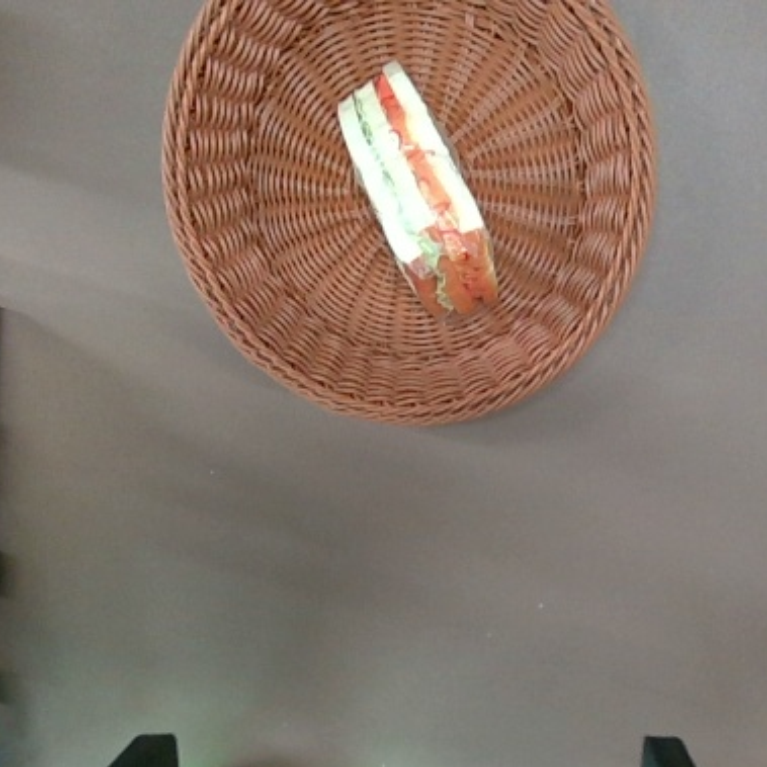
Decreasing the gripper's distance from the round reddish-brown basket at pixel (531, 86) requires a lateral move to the right.
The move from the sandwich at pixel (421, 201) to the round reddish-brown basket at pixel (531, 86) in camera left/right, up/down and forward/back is 0.062m right, 0.098m up and 0.071m forward.
